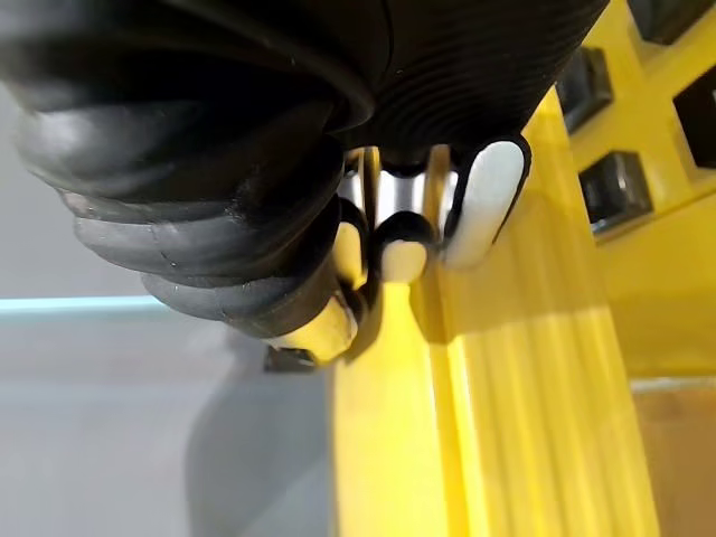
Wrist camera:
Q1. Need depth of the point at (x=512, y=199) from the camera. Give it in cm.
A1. Around 10.4 cm.

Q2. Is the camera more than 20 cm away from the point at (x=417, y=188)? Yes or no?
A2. no

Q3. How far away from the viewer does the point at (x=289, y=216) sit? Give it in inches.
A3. That's 2.3 in.

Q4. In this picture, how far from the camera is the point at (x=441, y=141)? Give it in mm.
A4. It's roughly 86 mm from the lens.

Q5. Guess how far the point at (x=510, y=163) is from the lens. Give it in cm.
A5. Somewhere near 9.1 cm.

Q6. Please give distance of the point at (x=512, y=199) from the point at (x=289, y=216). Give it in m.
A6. 0.077 m

